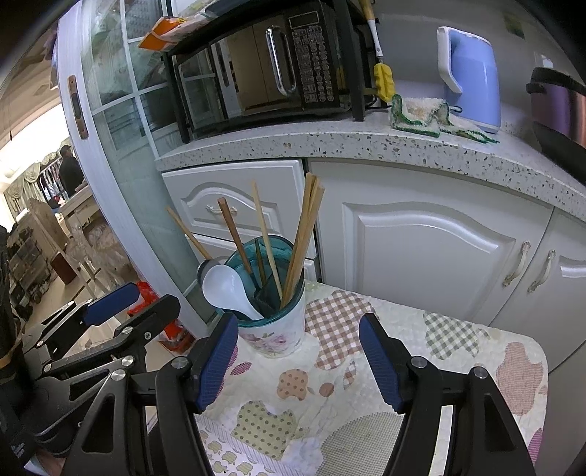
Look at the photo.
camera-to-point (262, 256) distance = 0.318 metres
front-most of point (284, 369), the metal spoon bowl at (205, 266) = the metal spoon bowl at (205, 266)
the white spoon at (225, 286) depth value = 0.275 metres
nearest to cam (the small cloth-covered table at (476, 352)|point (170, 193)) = the small cloth-covered table at (476, 352)
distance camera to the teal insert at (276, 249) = 0.307 metres
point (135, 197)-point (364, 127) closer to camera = point (364, 127)
